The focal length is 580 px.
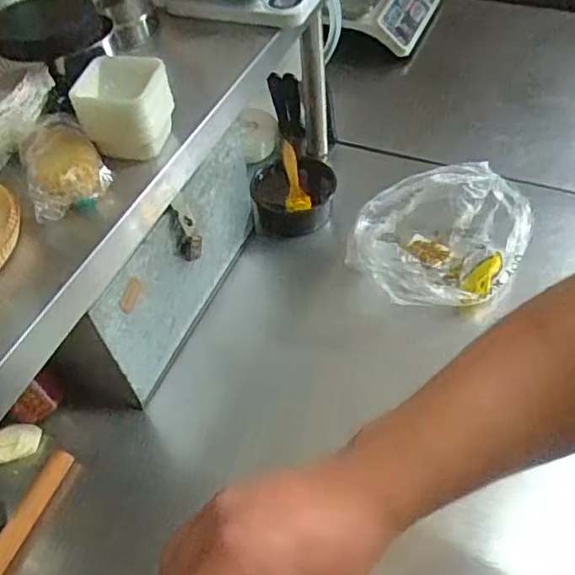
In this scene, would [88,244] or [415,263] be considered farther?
[415,263]

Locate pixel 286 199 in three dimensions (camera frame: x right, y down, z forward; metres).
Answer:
(-0.002, -0.141, 0.928)

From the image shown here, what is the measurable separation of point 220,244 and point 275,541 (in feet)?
1.95

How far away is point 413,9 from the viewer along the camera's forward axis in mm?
1241

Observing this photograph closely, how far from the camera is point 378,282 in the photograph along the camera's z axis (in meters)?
0.78

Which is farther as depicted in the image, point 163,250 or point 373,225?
point 373,225

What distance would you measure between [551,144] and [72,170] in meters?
0.83

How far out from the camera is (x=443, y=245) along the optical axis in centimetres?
89.1

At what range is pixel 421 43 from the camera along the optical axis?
1238 millimetres

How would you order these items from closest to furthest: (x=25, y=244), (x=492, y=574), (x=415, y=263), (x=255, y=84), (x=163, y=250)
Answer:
(x=25, y=244) < (x=492, y=574) < (x=163, y=250) < (x=415, y=263) < (x=255, y=84)

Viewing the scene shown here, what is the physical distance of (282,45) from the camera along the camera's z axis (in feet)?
3.06

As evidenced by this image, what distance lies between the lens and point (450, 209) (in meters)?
0.88

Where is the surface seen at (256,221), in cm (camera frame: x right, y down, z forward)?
(-4.9, -10.6, 93.0)

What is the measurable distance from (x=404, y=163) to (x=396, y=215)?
0.735 feet

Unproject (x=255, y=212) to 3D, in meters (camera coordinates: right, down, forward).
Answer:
(-0.052, -0.119, 0.923)

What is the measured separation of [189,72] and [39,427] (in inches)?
22.09

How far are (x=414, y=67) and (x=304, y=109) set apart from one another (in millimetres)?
321

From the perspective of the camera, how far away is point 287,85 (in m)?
1.01

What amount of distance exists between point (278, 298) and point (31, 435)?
0.39m

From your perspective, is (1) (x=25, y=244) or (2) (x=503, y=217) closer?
(1) (x=25, y=244)

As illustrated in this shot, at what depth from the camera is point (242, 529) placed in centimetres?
29.1

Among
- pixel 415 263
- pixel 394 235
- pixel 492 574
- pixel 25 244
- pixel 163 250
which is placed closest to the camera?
pixel 25 244

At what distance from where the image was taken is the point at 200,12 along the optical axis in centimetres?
75.1
